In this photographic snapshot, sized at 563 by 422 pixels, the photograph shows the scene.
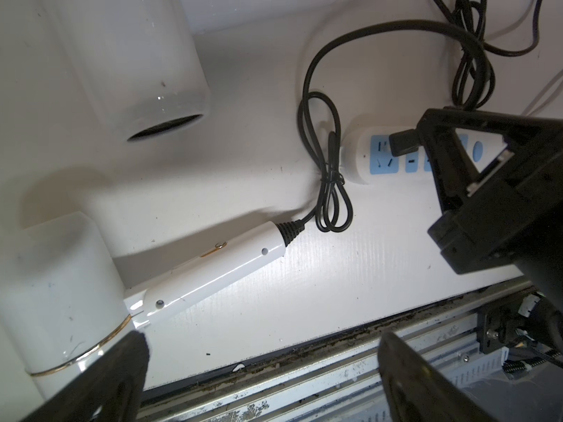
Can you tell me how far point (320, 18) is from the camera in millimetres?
218

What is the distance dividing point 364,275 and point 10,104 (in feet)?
1.14

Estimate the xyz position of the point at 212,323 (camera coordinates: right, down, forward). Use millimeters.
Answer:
(-69, 104, 228)

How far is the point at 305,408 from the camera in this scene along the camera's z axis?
281 millimetres

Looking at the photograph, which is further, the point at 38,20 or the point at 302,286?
the point at 302,286

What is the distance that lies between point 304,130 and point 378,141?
6.9 centimetres

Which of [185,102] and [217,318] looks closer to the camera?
[185,102]

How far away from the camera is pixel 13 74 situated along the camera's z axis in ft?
0.48

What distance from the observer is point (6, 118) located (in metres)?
0.15

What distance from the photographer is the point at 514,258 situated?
139mm

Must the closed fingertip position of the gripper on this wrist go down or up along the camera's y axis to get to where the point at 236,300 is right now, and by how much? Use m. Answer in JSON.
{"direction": "down", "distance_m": 0.033}

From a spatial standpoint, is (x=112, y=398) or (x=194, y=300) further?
(x=194, y=300)

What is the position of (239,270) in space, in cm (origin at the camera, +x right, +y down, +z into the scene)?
(-3.6, 4.7, 19.5)

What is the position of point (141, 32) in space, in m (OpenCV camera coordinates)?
(-0.076, -0.091, 0.121)

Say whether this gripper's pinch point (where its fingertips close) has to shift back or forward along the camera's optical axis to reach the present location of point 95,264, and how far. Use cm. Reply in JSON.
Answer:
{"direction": "forward", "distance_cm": 5.2}

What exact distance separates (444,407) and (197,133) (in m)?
0.20

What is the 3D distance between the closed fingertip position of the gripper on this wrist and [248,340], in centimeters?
17.1

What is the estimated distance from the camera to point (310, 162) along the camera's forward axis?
0.779ft

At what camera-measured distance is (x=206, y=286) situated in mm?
183

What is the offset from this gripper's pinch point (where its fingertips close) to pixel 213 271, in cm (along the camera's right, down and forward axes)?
(-4.7, -0.5, 9.0)

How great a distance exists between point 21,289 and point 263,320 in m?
0.19

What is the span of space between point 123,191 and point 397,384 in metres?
0.21

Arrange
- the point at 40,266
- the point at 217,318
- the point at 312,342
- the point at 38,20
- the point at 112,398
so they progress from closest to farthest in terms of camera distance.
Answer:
1. the point at 112,398
2. the point at 40,266
3. the point at 38,20
4. the point at 217,318
5. the point at 312,342

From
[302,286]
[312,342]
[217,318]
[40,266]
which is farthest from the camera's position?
[312,342]

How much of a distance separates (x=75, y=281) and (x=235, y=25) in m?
0.21

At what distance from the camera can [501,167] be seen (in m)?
0.14

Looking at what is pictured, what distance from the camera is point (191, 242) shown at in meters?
0.21
